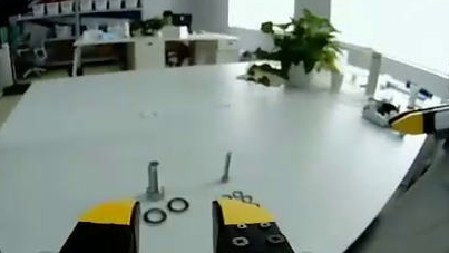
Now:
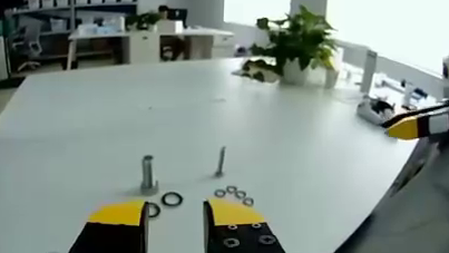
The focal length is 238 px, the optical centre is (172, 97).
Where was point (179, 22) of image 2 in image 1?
[184, 28]
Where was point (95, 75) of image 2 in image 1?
[100, 81]
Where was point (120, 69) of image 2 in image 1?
[126, 75]
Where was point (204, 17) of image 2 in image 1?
[208, 22]
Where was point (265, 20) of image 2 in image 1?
[270, 24]
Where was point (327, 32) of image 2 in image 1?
[331, 35]
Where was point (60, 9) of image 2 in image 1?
[65, 16]
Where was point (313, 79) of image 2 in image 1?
[318, 82]
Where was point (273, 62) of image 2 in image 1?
[278, 66]
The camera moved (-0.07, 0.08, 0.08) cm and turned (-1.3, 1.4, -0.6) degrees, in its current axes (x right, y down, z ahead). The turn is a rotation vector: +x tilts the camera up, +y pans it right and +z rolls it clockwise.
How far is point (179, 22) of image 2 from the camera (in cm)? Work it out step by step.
Match in image 1: (184, 28)
Lens distortion: small
Without the rotation = (184, 28) rotated by (1.3, -1.4, 0.6) degrees = (179, 22)
Disparity in x = 179 − 179 = 0 px, too small to triangulate
Estimated depth ≈ 333.6 cm
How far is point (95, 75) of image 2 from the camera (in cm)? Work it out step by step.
Match in image 1: (100, 81)
Lens distortion: small
Without the rotation = (100, 81) rotated by (1.3, -1.4, 0.6) degrees = (94, 75)
Disparity in x = 94 − 95 = -1 px, too small to triangulate
Estimated depth ≈ 102.1 cm
